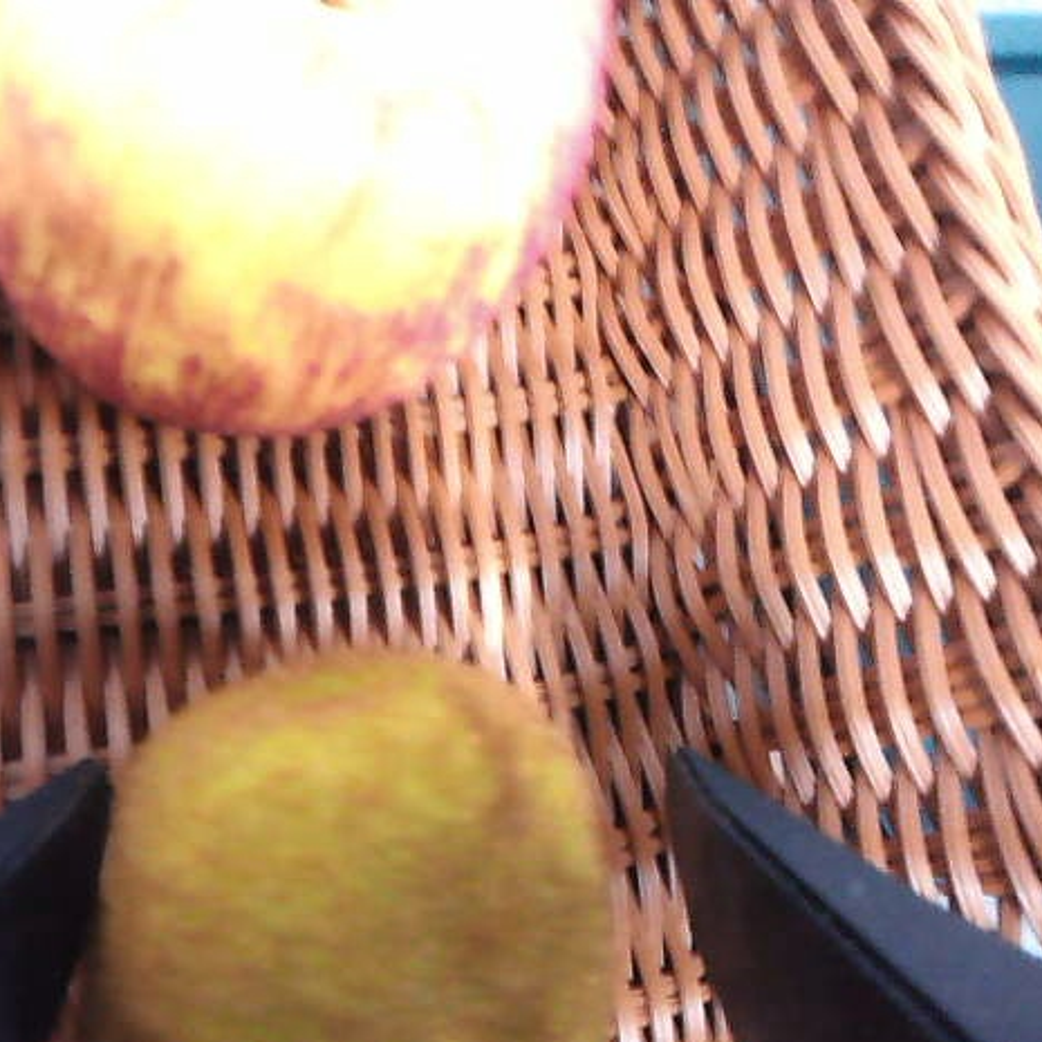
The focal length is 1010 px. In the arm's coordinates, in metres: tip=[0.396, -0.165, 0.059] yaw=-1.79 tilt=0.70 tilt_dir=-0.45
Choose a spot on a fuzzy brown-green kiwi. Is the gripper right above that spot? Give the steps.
Fuzzy brown-green kiwi: at (355, 877)
Where the gripper would land: (399, 783)
Error right in the image: about -0.010 m
Error up in the image: about -0.011 m
Image right, in the arm's axes = (cos(yaw), sin(yaw)) = (cos(-1.79), sin(-1.79)) = (-0.217, -0.976)
Image up, in the arm's axes = (-sin(yaw), cos(yaw)) = (0.976, -0.217)
Move = error right * image right + error up * image up = -0.010 * (-0.217, -0.976) + (-0.011) * (0.976, -0.217) = (-0.009, 0.012) m
New position = tip + move = (0.396, -0.165) + (-0.009, 0.012) = (0.387, -0.153) m
Length of the move = sqrt((-0.009)^2 + 0.012^2) = 0.015 m
Lined up (within 0.02 m)? 0.015 < 0.02, so yes
